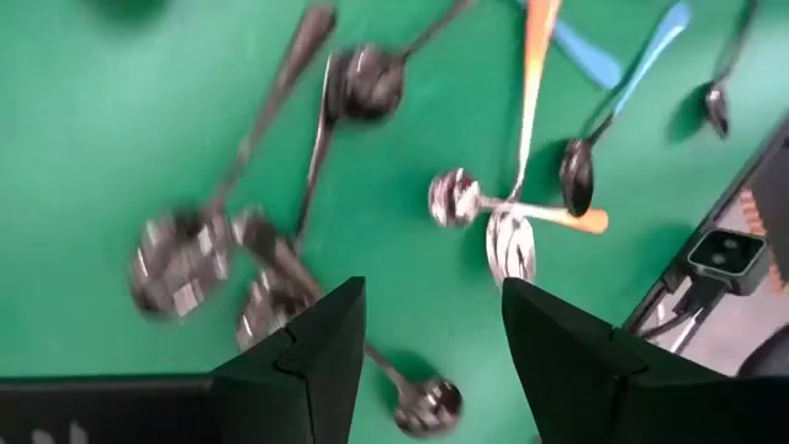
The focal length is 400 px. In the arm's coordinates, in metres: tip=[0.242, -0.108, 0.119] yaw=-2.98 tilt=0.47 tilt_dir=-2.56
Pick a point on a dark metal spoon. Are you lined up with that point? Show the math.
Dark metal spoon: pixel (716, 104)
Spot straight below the gripper: (326, 228)
Offset right in the image ≈ 0.339 m
Offset up in the image ≈ 0.084 m
Image right, in the arm's axes = (cos(yaw), sin(yaw)) = (cos(-2.98), sin(-2.98)) = (-0.987, -0.161)
Image up, in the arm's axes = (-sin(yaw), cos(yaw)) = (0.161, -0.987)
Move = offset right · image right + offset up · image up = 0.339 · (-0.987, -0.161) + 0.084 · (0.161, -0.987) = (-0.321, -0.137) m
Goal = tip + move = (0.242, -0.108) + (-0.321, -0.137) = (-0.079, -0.245) m
Distance to move = √((-0.321)² + (-0.137)²) = 0.349 m
Lined up (within 0.02 m)? 0.349 ≥ 0.02, so no
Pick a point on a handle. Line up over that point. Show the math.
Handle: pixel (674, 20)
Spot straight below the gripper: (326, 228)
Offset right in the image ≈ 0.281 m
Offset up in the image ≈ 0.145 m
Image right, in the arm's axes = (cos(yaw), sin(yaw)) = (cos(-2.98), sin(-2.98)) = (-0.987, -0.161)
Image up, in the arm's axes = (-sin(yaw), cos(yaw)) = (0.161, -0.987)
Move = offset right · image right + offset up · image up = 0.281 · (-0.987, -0.161) + 0.145 · (0.161, -0.987) = (-0.254, -0.188) m
Goal = tip + move = (0.242, -0.108) + (-0.254, -0.188) = (-0.012, -0.296) m
Distance to move = √((-0.254)² + (-0.188)²) = 0.316 m
Lined up to begin with (within 0.02 m)? 0.316 ≥ 0.02, so no
